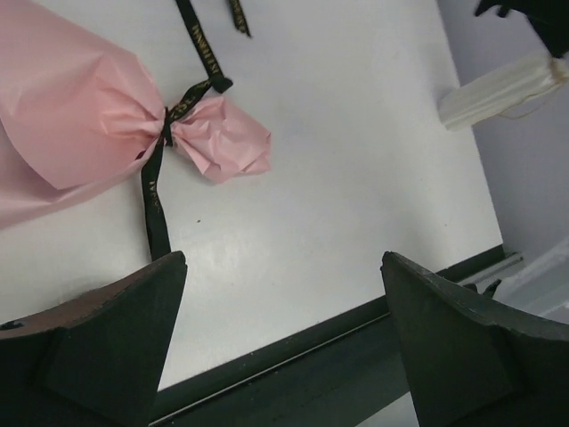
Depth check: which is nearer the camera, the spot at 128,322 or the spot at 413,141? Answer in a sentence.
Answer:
Comparing the spot at 128,322 with the spot at 413,141, the nearer to the camera is the spot at 128,322.
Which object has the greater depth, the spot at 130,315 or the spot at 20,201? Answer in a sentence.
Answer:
Of the spot at 130,315 and the spot at 20,201, the camera is farther from the spot at 20,201.
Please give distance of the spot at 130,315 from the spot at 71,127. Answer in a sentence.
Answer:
The straight-line distance between the spot at 130,315 and the spot at 71,127 is 329 millimetres.
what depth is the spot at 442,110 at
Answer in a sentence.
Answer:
The spot at 442,110 is at a depth of 753 millimetres.
